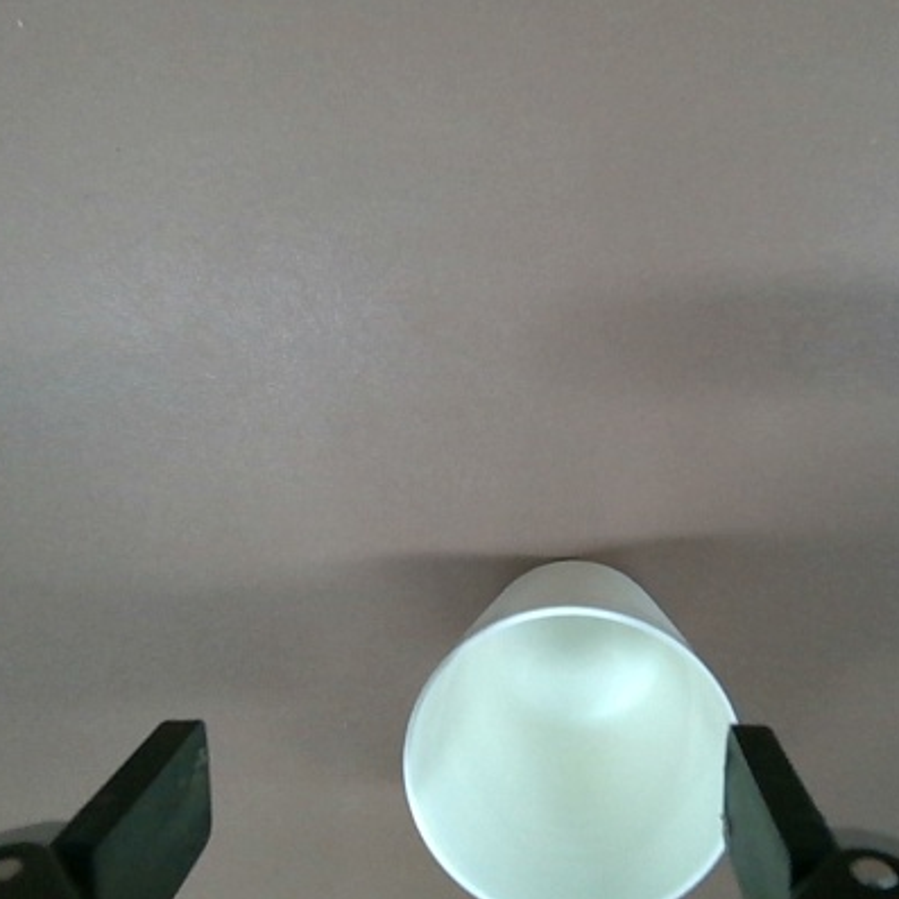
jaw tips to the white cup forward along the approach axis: 10.8 cm
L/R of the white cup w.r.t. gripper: Right
